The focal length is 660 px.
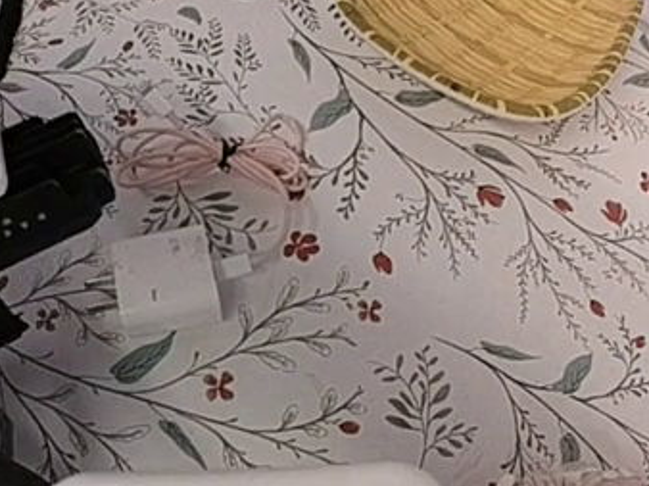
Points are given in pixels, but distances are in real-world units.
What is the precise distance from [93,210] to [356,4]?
255 mm

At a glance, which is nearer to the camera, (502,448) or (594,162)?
(502,448)

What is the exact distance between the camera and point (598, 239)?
0.329 m

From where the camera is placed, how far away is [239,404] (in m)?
0.266

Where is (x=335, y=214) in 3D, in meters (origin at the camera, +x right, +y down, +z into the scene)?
(0.005, -0.014, 0.323)

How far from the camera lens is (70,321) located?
28.0 cm

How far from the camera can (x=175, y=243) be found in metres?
0.275

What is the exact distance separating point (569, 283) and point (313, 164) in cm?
14.3

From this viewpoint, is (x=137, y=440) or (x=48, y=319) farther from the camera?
(x=48, y=319)

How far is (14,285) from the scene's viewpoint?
28.7 cm

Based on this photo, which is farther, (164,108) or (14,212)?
(164,108)

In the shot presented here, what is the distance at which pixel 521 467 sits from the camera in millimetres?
260

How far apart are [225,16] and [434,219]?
0.194 metres

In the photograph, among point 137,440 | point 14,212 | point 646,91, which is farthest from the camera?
point 646,91

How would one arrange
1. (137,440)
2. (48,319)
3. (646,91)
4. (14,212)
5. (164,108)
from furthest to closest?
1. (646,91)
2. (164,108)
3. (48,319)
4. (137,440)
5. (14,212)

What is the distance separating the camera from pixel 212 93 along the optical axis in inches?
14.28

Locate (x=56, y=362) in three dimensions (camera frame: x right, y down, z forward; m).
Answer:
(-0.118, 0.052, 0.268)

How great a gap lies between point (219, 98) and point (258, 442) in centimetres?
19.5

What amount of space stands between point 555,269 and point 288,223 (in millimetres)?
135

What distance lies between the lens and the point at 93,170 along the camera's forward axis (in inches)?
6.27

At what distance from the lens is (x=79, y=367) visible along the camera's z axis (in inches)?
10.55

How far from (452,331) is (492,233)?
0.061 m

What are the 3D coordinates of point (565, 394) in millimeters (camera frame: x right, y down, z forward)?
(111, 67, 280)
